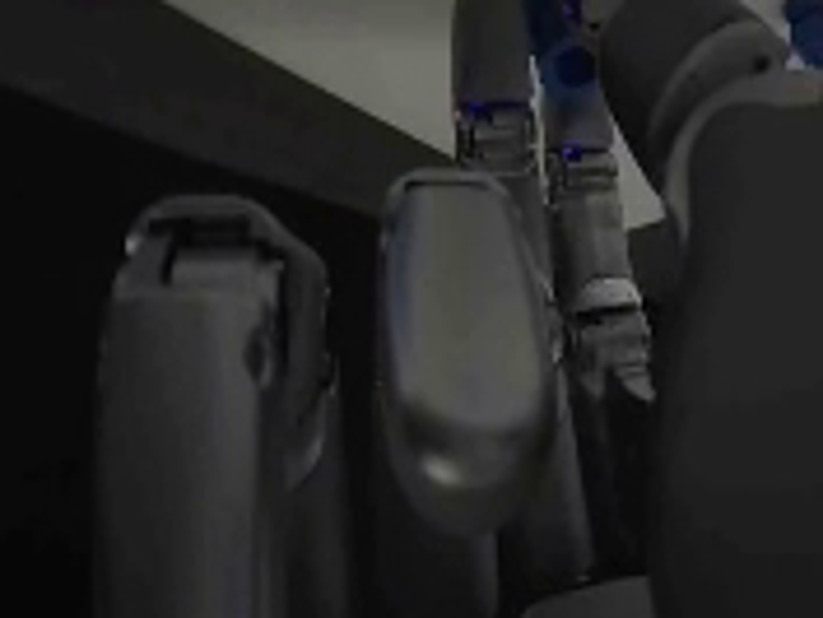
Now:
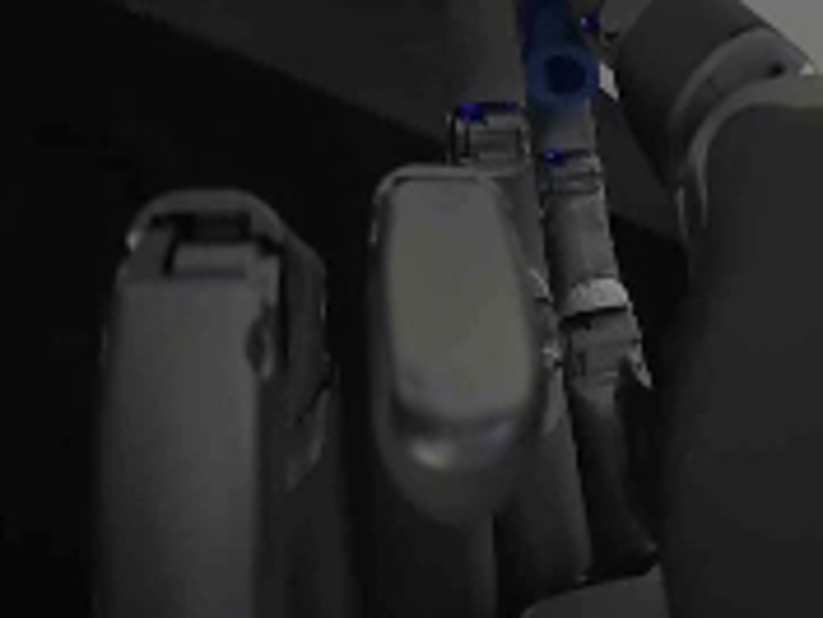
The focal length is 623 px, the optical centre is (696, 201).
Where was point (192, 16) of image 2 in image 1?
[246, 177]
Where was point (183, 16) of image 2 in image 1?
[239, 177]
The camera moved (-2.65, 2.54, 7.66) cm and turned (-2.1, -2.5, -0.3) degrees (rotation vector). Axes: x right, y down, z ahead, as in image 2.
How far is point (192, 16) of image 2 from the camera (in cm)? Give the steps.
Same point in image 1: (246, 177)
Lens distortion: too large to triangulate
Estimated depth ≈ 13.8 cm
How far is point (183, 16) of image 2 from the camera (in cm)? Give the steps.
Same point in image 1: (239, 177)
Lens distortion: too large to triangulate
Estimated depth ≈ 13.7 cm
